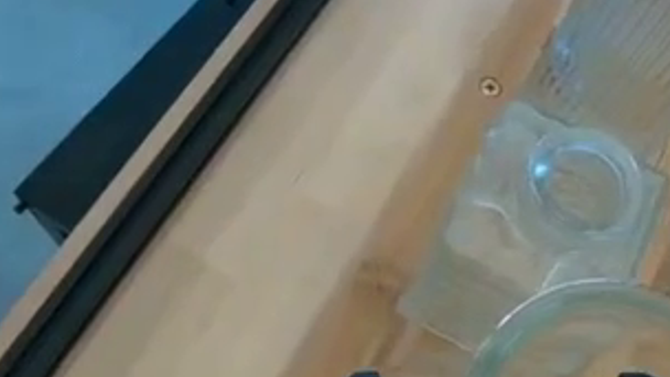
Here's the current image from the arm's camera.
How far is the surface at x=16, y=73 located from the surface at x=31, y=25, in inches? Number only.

4.1

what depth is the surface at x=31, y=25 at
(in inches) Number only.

56.3

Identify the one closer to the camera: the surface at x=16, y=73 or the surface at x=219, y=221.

surface at x=219, y=221

